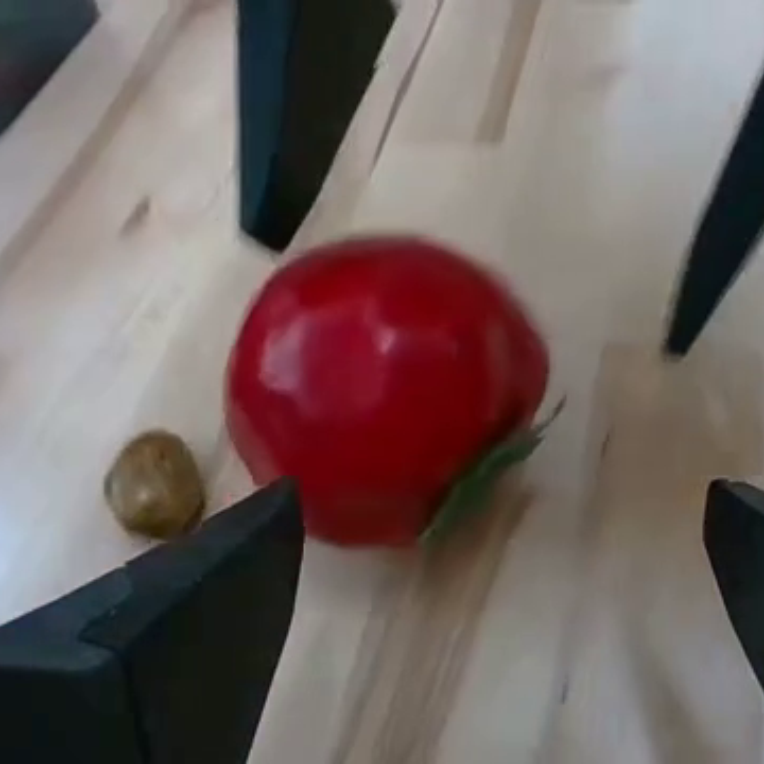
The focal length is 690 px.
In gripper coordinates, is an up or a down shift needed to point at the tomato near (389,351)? up
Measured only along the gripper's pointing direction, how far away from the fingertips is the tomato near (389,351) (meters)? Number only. 0.017
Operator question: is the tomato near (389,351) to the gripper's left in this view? Yes.
